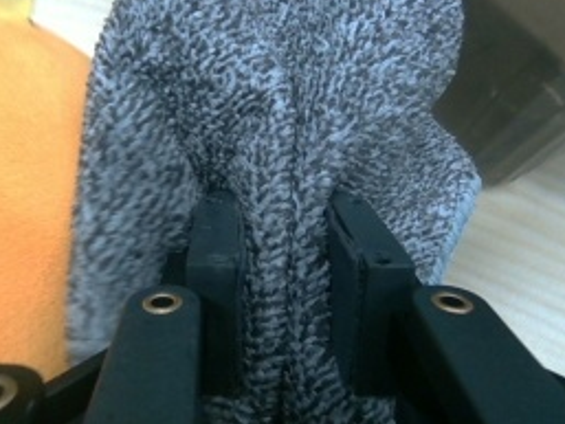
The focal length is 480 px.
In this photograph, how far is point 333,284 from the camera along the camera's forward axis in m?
0.08

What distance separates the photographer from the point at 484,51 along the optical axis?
0.19 meters

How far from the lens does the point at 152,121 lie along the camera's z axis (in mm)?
80

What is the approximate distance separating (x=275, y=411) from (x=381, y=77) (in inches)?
2.38

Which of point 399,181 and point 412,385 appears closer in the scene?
point 412,385

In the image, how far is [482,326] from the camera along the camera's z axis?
6.5 cm

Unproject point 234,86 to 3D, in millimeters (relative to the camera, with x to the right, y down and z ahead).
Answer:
(-8, -21, 79)

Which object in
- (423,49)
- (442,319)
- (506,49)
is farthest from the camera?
(506,49)

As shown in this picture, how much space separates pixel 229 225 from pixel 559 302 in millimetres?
194

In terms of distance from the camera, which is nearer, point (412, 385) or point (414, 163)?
point (412, 385)

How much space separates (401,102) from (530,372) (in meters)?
0.05

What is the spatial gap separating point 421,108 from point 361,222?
0.03m

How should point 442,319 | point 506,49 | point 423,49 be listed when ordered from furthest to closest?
1. point 506,49
2. point 423,49
3. point 442,319

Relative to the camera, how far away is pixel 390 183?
0.10 m

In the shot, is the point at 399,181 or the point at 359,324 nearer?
the point at 359,324

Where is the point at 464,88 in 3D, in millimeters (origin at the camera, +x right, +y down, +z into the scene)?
(75, -51, 204)

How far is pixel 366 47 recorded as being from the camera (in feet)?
0.28

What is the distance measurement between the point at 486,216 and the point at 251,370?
7.13 inches

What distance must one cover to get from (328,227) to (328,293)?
0.037ft

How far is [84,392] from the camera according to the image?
6.5 cm

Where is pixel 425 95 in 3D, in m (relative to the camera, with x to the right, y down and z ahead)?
(0.026, -0.021, 0.090)

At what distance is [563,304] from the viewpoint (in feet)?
0.71

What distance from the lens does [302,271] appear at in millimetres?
81
